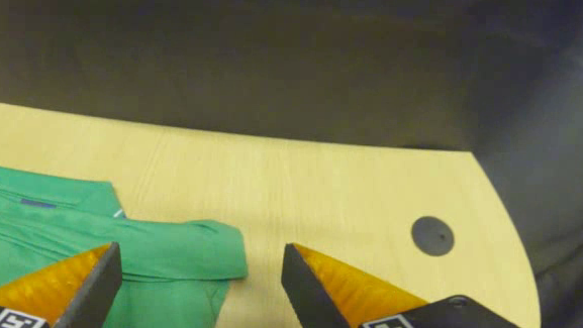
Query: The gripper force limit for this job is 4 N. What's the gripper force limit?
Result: 4 N
Query: What's the 3D distance the green shirt @ <1, 240> to the wooden table @ <324, 195>? I need it in cm. Answer in a sentence.
Result: The real-world distance between the green shirt @ <1, 240> and the wooden table @ <324, 195> is approximately 29.0 cm.
Query: Depth reading at point <289, 211>? I need it in cm. Answer in a sentence.
Result: From where the picture was taken, point <289, 211> is about 29.1 cm away.
Query: How far are point <426, 285> and point <358, 3> from each other? I need it in cm. Answer in a sentence.
Result: The distance of point <426, 285> from point <358, 3> is about 27.3 cm.
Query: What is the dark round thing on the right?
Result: It looks like a round cable-hole cover set in the tabletop.
Query: The wooden table @ <324, 195> is it farther from camera than the green shirt @ <1, 240>?
Result: yep
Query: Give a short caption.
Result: A robot gripper is over a light wooden table with a green garment on it.
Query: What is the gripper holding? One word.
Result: Nothing
